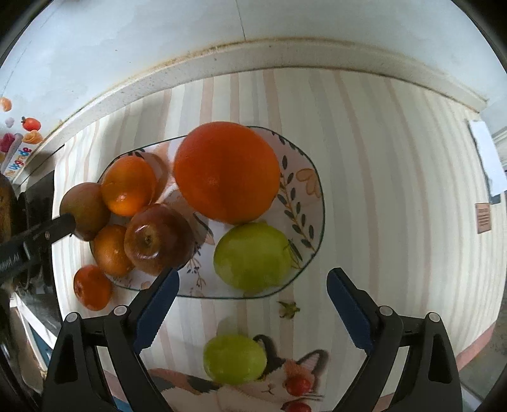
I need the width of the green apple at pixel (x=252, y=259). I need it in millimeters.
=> About 56 mm
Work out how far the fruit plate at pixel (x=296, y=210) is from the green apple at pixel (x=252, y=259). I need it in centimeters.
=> About 6.7 cm
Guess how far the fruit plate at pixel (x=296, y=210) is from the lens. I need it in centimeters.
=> About 17.2 cm
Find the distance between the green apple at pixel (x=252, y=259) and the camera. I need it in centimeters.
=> About 13.1 cm
